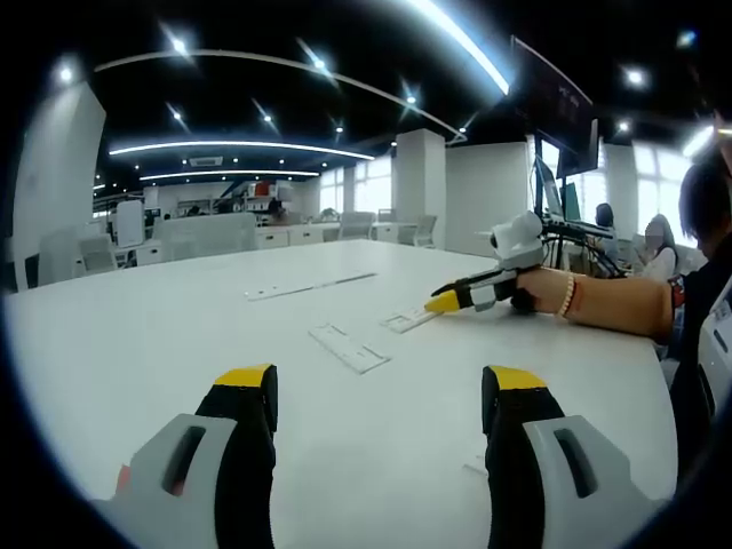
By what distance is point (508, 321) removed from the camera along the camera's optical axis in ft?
1.016

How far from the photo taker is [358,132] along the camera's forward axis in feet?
14.914

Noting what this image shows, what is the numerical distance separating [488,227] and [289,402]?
491.4cm

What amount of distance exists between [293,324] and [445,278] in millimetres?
370

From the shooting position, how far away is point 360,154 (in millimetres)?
5400

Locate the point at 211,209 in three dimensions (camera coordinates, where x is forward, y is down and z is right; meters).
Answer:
(4.640, -1.363, -3.927)

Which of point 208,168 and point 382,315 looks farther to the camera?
point 208,168

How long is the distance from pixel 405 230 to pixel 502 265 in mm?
3235

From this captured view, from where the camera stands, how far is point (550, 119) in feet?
8.662

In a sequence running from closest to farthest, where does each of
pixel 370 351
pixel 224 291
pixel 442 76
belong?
1. pixel 370 351
2. pixel 224 291
3. pixel 442 76

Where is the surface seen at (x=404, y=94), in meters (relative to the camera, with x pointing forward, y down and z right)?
(3.032, -2.682, 0.433)

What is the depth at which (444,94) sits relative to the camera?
2.908m

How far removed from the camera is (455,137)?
4.380m

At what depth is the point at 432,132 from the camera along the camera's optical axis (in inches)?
163.30

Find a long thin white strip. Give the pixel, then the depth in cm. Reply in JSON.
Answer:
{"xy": [309, 285], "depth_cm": 47.8}

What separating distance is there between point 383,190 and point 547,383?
18.705 ft

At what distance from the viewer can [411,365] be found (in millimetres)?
222

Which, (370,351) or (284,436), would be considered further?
(370,351)

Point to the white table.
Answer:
[172,332]
